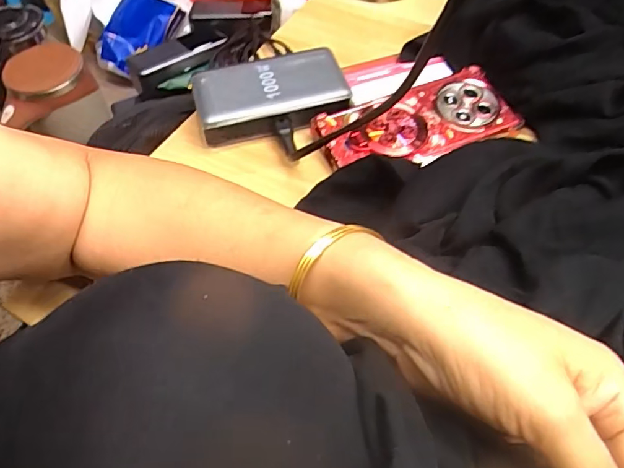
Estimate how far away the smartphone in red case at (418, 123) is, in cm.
40.6
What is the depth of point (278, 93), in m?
0.41
